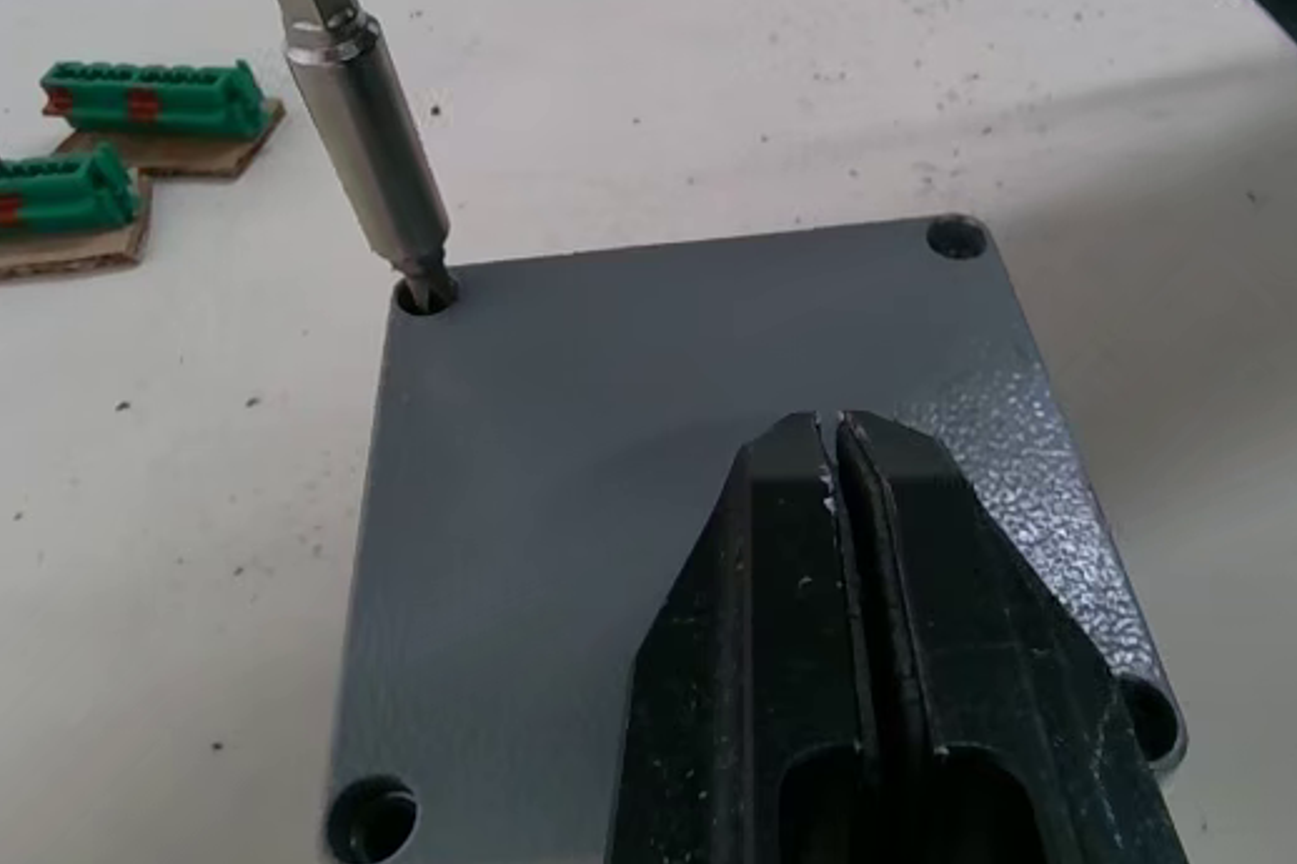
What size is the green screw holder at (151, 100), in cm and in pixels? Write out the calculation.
Real span ≈ 4.8 cm
Endpoints: (48, 100), (264, 100)
Span in the image = 264 - 48 = 216 px
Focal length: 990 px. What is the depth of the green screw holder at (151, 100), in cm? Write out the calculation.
Distance from the camera = focal length · real span / span in the image = 990 · 4.8 / 216 = 22.0 cm
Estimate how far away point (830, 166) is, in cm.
22.2
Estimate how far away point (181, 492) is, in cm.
17.3
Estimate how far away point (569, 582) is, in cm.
9.9
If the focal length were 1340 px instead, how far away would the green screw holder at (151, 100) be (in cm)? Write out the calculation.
Distance from the camera = focal length · real span / span in the image = 1340 · 4.8 / 216 = 29.8 cm
